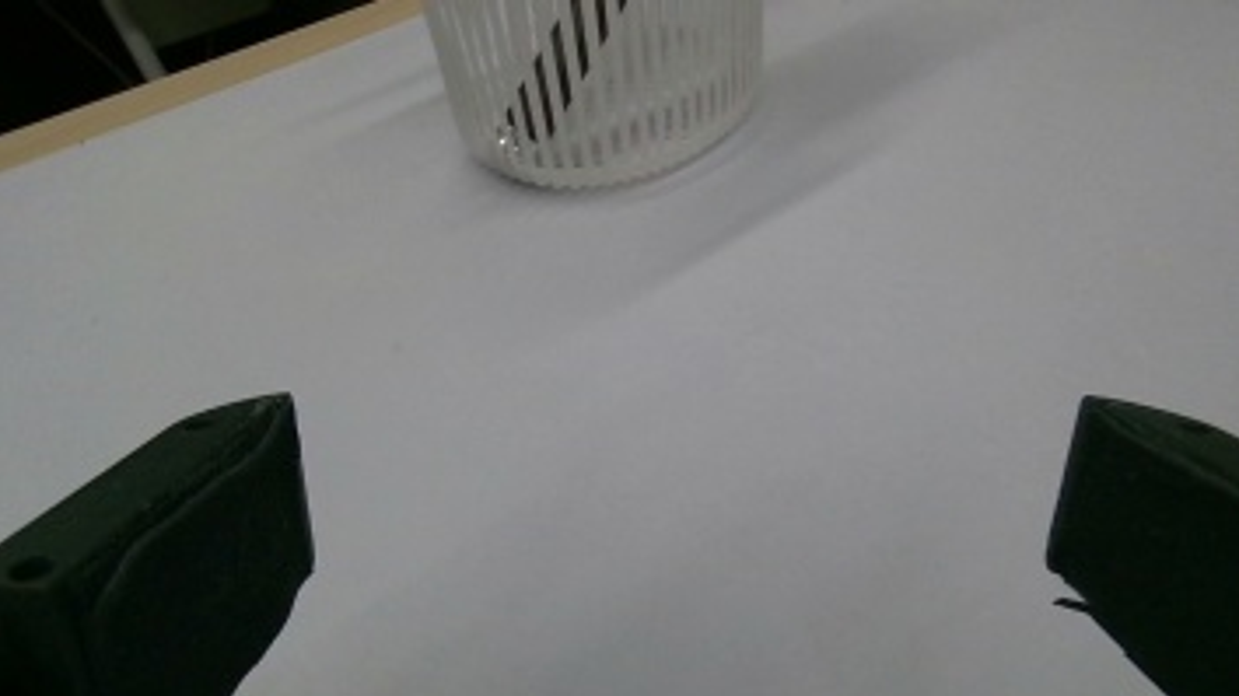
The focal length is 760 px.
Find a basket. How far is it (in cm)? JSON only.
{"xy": [593, 89], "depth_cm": 25.1}
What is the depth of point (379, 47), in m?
0.387
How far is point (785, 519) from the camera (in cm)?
18.4
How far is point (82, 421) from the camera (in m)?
0.225
